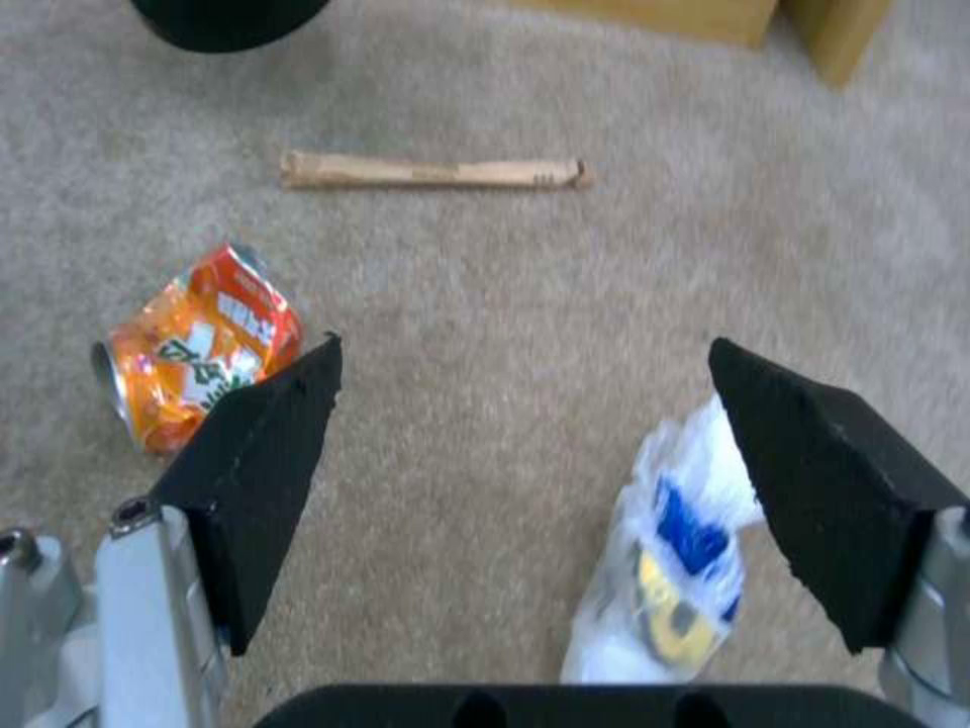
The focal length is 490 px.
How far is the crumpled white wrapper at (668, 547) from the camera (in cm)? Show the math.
Physical size ~ 7.4 cm
Edges: (609, 526), (744, 576)
Size in pixels = sqrt((744 - 609)**2 + (576 - 526)**2) = 144 px
Depth = focal length * physical size / size in pixels = 490 * 7.4 / 144 = 25.2 cm
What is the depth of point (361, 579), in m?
0.279
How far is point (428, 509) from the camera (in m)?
0.303
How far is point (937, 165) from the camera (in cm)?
56.8
